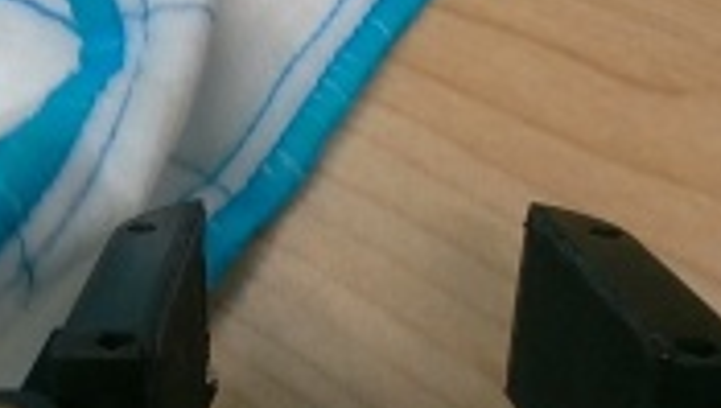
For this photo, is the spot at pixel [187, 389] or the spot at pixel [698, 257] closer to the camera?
The spot at pixel [187, 389] is the nearer one.

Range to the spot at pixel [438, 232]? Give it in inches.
About 5.1 inches from the camera.

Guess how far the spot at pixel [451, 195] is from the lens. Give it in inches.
Approximately 5.2 inches.

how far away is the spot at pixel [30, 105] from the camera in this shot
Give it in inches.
Roughly 5.1 inches.

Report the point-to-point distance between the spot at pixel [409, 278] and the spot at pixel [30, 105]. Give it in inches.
2.4 inches or so.

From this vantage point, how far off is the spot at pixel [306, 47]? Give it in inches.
Its depth is about 5.7 inches.

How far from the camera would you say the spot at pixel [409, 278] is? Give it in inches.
The spot at pixel [409, 278] sits about 4.9 inches away.

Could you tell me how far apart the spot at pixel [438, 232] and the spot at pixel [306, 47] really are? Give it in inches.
1.5 inches or so.

